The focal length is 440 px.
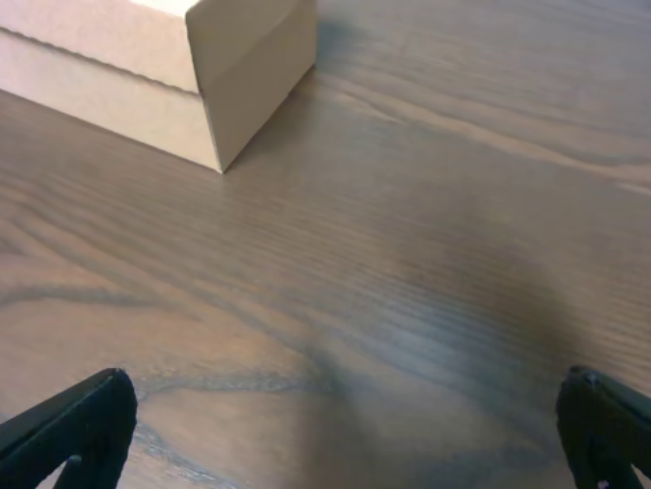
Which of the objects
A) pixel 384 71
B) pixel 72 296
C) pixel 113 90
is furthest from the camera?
pixel 384 71

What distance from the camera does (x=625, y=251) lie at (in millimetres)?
246

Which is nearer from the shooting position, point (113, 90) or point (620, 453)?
point (620, 453)

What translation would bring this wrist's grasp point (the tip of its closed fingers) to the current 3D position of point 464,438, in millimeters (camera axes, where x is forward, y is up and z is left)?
(95, -50, -58)

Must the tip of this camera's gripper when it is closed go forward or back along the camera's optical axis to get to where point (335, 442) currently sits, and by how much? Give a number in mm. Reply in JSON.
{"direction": "forward", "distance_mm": 93}

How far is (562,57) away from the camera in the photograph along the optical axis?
357 millimetres

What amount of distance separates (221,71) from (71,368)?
0.528 ft

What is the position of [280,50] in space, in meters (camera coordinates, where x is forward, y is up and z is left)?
(0.279, 0.122, 0.029)

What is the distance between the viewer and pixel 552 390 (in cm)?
20.1

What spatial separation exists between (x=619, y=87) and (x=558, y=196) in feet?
0.472

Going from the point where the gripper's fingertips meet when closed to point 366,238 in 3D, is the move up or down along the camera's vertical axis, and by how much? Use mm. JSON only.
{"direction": "up", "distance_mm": 38}

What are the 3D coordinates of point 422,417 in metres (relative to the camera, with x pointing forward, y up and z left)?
(0.194, -0.077, -0.043)

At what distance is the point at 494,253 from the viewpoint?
24.4 cm

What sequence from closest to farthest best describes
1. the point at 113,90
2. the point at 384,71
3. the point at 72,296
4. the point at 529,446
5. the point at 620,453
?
1. the point at 620,453
2. the point at 529,446
3. the point at 72,296
4. the point at 113,90
5. the point at 384,71

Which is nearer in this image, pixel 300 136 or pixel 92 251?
pixel 92 251

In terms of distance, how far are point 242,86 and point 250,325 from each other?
135 millimetres

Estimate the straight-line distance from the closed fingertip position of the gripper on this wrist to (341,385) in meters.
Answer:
0.111

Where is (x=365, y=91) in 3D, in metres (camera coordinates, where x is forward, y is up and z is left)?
(0.322, 0.112, -0.030)

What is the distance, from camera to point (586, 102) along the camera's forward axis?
0.324 m

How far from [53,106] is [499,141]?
0.302m

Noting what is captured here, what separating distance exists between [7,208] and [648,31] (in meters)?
0.521

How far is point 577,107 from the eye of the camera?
1.047ft

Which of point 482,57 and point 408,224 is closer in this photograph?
point 408,224

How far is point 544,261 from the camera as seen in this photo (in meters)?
0.242

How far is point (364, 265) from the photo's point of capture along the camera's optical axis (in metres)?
0.238

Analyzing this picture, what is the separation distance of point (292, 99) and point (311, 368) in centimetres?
19.5

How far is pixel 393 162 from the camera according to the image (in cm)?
28.2
